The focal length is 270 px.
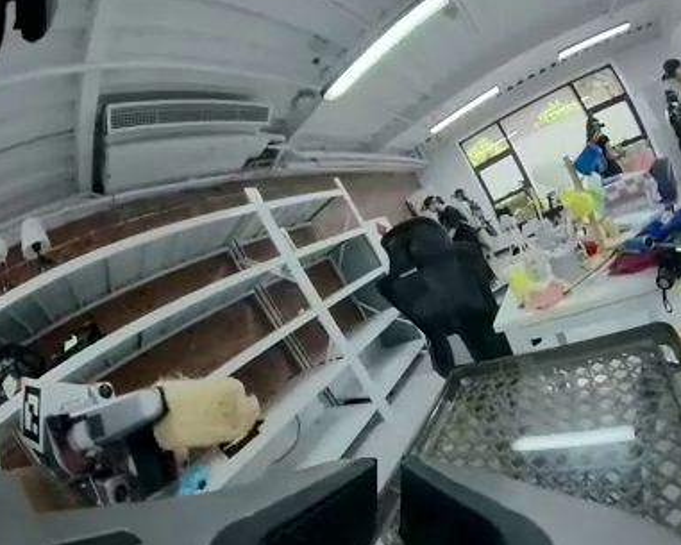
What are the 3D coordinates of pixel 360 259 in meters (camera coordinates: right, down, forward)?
(0.190, -0.126, 2.671)

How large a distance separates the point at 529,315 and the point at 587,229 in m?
0.443

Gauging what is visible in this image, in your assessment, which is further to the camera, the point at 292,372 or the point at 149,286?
the point at 292,372

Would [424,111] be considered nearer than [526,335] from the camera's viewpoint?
No

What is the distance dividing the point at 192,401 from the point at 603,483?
507 mm

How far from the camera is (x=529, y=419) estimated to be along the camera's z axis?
0.399 meters

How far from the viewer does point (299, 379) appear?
195.6cm

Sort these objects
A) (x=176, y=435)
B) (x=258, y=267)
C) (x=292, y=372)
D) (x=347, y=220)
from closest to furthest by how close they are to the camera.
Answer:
(x=176, y=435), (x=258, y=267), (x=292, y=372), (x=347, y=220)

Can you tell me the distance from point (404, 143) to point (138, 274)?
4242mm

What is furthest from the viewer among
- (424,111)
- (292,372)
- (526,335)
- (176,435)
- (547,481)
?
(424,111)

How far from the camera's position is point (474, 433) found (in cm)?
46.3

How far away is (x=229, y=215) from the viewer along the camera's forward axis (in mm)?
1688

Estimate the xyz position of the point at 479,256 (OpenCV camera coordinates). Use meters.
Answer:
(0.487, -0.070, 0.879)

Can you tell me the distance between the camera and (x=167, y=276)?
5.994ft

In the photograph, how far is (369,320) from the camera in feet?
8.552

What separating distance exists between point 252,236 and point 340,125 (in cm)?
187.0

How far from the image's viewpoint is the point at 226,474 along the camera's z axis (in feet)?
3.460

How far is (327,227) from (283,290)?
97.9cm

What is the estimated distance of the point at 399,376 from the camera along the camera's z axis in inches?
81.89

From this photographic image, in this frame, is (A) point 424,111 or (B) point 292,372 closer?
(B) point 292,372

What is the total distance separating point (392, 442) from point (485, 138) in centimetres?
520.6

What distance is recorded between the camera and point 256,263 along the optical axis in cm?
221.9

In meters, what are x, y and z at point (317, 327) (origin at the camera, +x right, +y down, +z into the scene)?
(-0.216, 0.492, 2.400)
